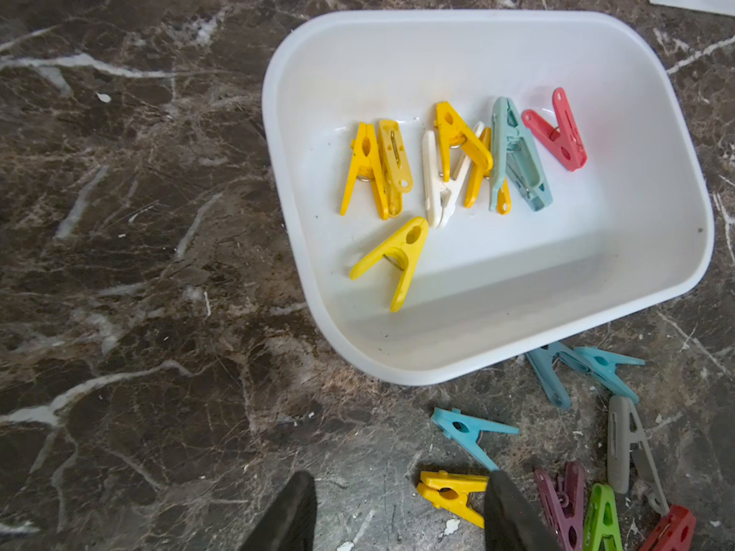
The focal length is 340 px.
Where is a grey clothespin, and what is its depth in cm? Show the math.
Pixel: (628, 445)
Edge pixels: (608, 465), (650, 451)
Span in the image = √((650 - 608)² + (465 - 451)²) = 44 px
Physical span ≈ 3.1 cm
Distance from the camera = focal length × physical span / span in the image = 340 × 3.1 / 44 = 24.0 cm
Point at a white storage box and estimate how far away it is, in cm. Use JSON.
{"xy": [521, 279], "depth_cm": 23.4}
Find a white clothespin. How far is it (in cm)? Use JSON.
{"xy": [441, 191], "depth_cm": 21.4}
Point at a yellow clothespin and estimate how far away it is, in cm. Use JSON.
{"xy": [401, 247], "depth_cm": 19.7}
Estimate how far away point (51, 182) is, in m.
0.169
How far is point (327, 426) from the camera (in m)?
0.189
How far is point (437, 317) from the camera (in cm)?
21.2
